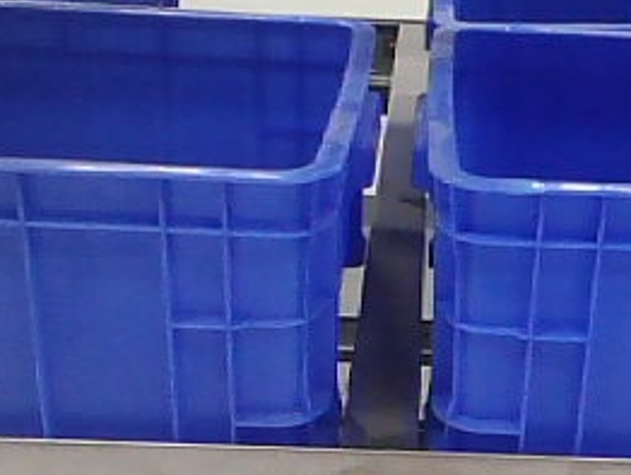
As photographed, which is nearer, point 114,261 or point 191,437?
point 114,261

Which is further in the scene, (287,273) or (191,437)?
(191,437)

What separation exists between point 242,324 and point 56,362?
0.312ft

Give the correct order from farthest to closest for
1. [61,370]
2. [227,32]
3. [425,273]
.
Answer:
[227,32] > [425,273] > [61,370]

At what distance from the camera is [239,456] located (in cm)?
59.2

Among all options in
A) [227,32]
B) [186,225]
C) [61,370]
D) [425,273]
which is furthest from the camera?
[227,32]

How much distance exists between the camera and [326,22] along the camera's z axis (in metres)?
0.820

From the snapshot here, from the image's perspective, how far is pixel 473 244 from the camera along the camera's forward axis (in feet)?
1.792

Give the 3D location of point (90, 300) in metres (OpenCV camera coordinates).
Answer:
(-0.106, 0.030, 0.578)

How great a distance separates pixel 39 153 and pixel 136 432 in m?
0.324

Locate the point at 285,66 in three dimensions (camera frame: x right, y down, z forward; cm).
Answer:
(-2.0, -11.8, 83.3)

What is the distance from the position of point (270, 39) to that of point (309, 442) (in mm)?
329

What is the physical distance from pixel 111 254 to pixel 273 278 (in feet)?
0.246

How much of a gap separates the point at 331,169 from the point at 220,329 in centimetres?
9.5

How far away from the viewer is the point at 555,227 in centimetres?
53.5

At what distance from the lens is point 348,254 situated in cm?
79.1

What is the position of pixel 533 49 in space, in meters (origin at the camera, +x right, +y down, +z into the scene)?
(0.149, -0.129, 0.809)

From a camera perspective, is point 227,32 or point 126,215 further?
point 227,32

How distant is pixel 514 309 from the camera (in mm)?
557

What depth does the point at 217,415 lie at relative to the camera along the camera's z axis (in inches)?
23.53

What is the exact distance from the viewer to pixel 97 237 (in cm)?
56.3

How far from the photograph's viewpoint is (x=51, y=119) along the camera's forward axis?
2.830 ft

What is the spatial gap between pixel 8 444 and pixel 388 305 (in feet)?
0.792
